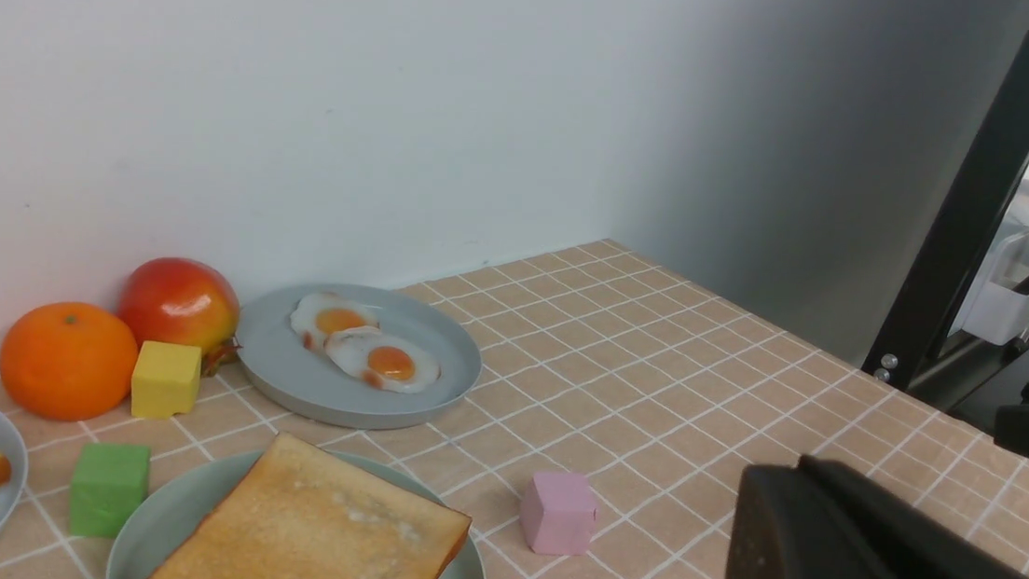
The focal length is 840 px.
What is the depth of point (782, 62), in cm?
102.0
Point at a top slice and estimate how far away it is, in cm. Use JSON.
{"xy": [310, 563], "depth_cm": 41.7}
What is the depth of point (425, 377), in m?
0.664
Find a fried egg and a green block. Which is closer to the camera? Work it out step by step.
Fried egg: pixel (377, 358), depth ≈ 65.8 cm
Green block: pixel (108, 489), depth ≈ 45.1 cm
Depths: 45.1 < 65.8
Answer: green block
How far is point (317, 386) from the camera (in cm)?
62.8
